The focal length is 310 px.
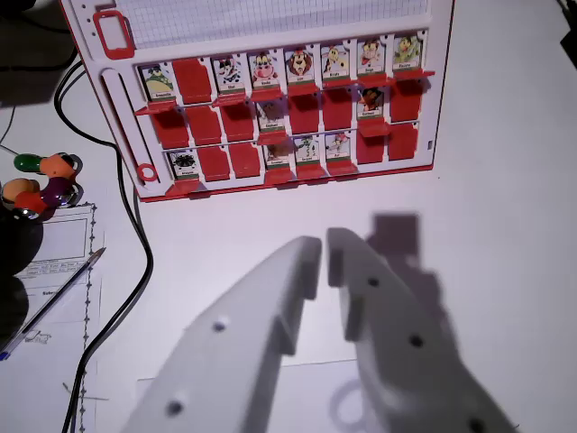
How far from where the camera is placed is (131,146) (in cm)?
29.8

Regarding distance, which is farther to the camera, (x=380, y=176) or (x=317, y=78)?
(x=380, y=176)

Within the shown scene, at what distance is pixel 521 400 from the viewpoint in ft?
0.870

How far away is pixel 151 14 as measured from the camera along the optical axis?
0.796 ft

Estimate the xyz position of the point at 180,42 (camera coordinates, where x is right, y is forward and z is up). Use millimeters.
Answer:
(-88, 255, 132)

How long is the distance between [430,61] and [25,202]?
41.5 centimetres

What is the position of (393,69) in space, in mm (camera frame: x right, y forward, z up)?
(91, 274, 118)

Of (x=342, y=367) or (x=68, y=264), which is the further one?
(x=68, y=264)

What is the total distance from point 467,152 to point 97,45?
0.358 m

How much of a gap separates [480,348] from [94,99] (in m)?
0.488

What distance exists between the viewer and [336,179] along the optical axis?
0.332 m

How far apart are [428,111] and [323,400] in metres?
0.280

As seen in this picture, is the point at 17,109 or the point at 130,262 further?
the point at 17,109

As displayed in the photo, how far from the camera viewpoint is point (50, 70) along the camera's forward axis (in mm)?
393

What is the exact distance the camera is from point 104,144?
360 mm

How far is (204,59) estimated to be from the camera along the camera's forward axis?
263 millimetres

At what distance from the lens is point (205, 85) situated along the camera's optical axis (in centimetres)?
27.3
